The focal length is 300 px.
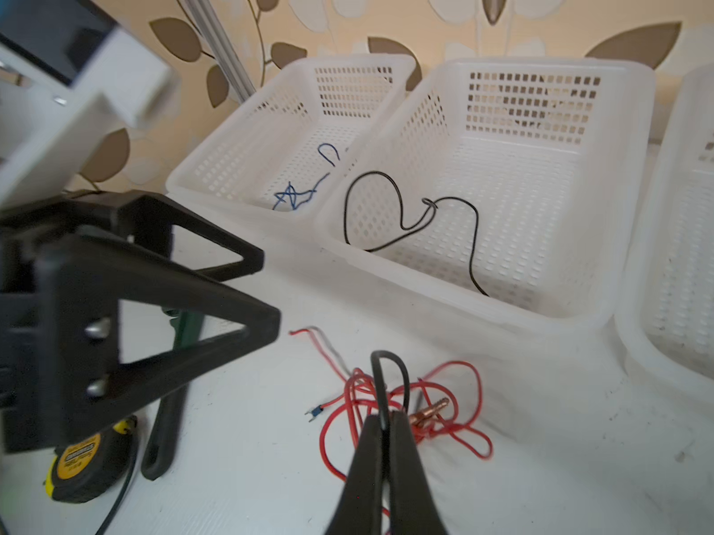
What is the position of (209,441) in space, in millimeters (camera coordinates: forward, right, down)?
(335, -152, 170)

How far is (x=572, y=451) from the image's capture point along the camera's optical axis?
0.765ft

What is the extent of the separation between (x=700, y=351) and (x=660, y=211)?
128 millimetres

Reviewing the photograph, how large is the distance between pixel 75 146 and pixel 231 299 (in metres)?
0.090

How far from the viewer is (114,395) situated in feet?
0.389

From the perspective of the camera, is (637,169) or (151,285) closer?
(151,285)

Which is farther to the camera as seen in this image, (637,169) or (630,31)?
(630,31)

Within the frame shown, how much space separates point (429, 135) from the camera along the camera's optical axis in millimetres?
426

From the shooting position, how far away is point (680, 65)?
325 millimetres

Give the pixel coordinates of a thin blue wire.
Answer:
[297,196]

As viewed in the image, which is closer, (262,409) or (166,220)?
(166,220)

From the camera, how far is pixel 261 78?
72.9 cm

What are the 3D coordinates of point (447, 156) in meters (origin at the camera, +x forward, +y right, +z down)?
(0.454, 0.143, -0.163)

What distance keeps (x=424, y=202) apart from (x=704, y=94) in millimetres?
313

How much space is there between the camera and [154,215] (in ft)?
0.672

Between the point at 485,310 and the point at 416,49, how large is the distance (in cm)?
46.1

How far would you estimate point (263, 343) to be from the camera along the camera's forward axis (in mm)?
146

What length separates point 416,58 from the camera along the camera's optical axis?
49.5 cm
